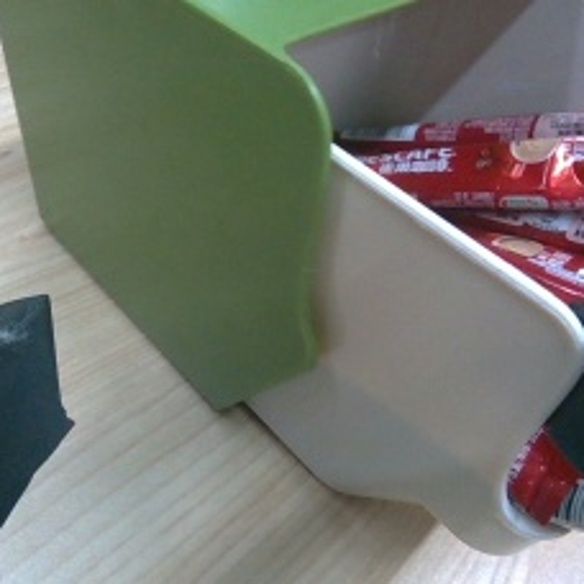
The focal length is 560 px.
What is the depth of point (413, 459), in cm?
12.5
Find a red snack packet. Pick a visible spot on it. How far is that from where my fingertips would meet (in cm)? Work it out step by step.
Where the fingertips would meet: pixel (298, 344), depth ≈ 11.4 cm
Red snack packet: pixel (577, 172), depth ≈ 15.0 cm
Ahead = object depth − fingertip depth = 15.0 − 11.4 = 3.6 cm
Right of the fingertips ≈ 7.9 cm
Down from the fingertips ≈ -4.4 cm
Total distance = √(ahead² + right² + down²) = √(3.6² + 7.9² + (-4.4)²) = 9.7 cm
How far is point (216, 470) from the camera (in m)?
0.182
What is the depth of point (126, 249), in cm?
18.4
